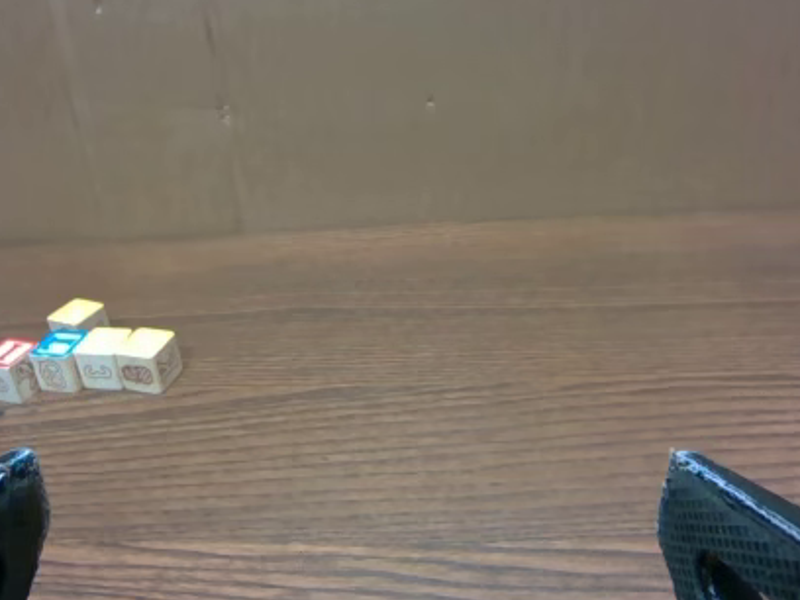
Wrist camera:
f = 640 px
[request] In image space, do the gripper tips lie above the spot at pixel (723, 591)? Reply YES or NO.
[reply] YES.
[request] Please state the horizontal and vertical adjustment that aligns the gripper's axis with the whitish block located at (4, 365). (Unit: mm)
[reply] left: 227, down: 168
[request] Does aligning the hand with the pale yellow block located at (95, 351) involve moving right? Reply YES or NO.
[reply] NO.
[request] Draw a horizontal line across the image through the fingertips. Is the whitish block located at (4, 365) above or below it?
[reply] Above.
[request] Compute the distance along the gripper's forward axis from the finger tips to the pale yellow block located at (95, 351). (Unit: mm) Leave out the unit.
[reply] 281
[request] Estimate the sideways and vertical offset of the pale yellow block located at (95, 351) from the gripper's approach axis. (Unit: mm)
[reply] left: 170, down: 163
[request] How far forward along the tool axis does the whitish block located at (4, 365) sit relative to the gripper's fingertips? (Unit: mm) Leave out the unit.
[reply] 272
